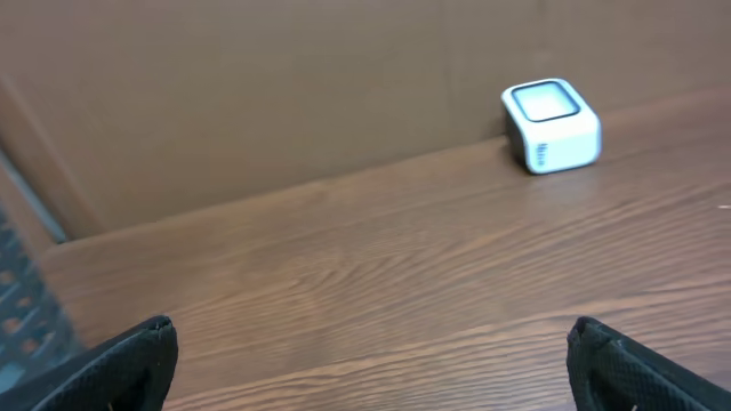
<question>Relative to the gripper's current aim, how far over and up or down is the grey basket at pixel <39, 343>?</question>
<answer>left: 22.0 centimetres and down: 11.8 centimetres</answer>
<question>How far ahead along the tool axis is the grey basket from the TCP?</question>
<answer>11.0 centimetres</answer>
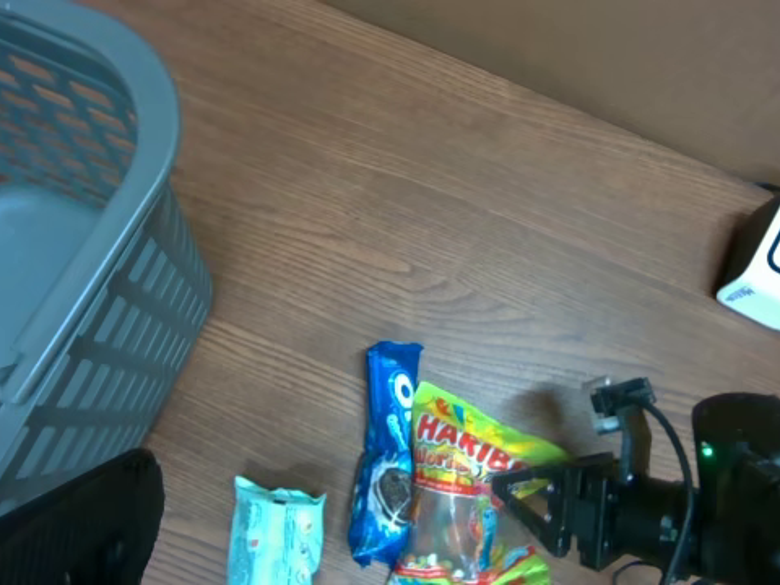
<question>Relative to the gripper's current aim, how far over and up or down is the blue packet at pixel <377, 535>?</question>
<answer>left: 4.5 centimetres and down: 29.0 centimetres</answer>
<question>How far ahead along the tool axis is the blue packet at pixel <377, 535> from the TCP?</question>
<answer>22.6 centimetres</answer>
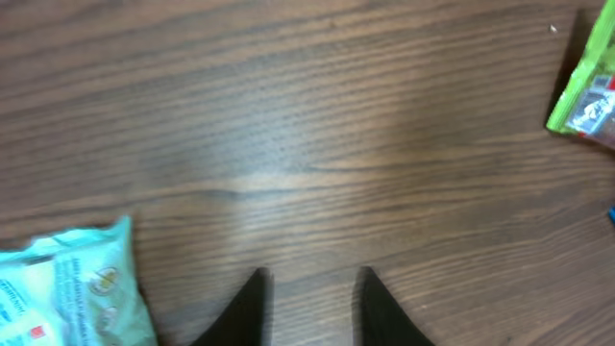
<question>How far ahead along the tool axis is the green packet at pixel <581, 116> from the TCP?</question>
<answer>19.1 centimetres</answer>
